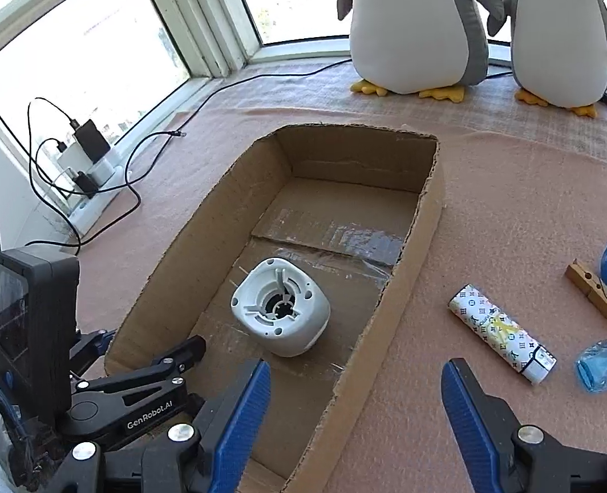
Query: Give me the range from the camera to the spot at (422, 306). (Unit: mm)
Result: Looks like 229 mm.
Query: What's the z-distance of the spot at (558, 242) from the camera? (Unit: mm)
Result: It's 217 mm away.
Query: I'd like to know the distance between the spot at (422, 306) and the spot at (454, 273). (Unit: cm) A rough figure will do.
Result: roughly 4 cm
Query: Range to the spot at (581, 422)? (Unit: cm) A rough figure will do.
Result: It's about 14 cm away.
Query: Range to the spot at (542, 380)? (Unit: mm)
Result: The depth is 168 mm.
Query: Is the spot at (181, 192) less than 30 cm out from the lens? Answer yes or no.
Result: No
